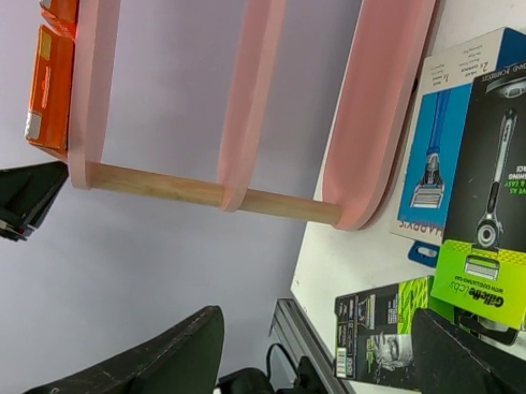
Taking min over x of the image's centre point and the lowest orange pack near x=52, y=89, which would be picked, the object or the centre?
the object
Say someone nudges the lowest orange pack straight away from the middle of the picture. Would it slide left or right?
left
